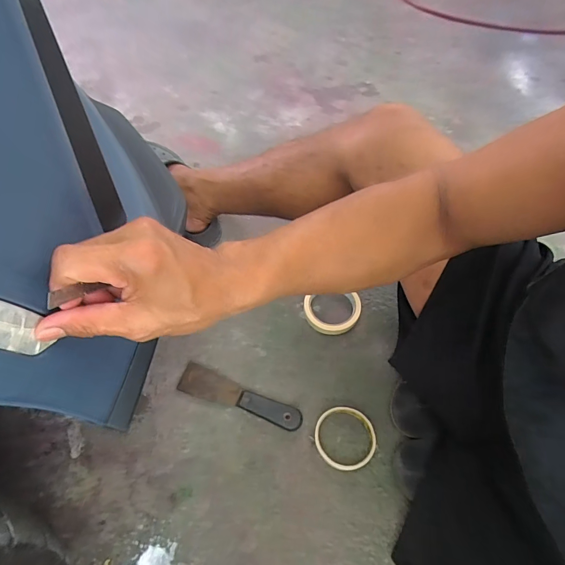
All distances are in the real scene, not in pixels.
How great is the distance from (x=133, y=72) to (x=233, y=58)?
0.284 m

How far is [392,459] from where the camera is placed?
514mm

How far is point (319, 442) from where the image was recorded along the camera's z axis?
1.695ft

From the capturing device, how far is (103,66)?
101.2 centimetres

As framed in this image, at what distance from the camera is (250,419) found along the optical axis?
0.543m

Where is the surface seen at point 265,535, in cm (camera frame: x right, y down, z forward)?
(-2.2, 32.8, 47.0)

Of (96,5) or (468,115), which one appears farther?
(96,5)

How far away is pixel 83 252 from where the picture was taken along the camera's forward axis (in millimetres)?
213

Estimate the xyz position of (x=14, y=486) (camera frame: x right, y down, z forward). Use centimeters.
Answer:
(-36.2, 27.6, 49.0)

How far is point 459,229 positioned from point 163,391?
47.9 cm

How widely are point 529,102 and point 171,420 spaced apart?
1154 millimetres

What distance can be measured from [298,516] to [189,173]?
0.575 m

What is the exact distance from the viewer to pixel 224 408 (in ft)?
1.804

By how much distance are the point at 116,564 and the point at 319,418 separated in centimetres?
31.6

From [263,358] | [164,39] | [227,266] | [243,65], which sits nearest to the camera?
[227,266]

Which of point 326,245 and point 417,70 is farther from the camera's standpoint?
point 417,70

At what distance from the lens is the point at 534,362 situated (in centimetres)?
31.4

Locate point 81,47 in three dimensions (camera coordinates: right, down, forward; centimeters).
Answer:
(-56.0, -65.3, 100.7)

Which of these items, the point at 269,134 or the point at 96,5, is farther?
the point at 96,5

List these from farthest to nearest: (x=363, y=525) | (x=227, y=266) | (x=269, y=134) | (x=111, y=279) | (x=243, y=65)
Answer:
(x=243, y=65), (x=269, y=134), (x=363, y=525), (x=227, y=266), (x=111, y=279)

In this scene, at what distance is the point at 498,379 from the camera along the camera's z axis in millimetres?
399

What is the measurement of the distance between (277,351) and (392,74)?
86.9 centimetres

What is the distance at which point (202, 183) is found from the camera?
643 millimetres
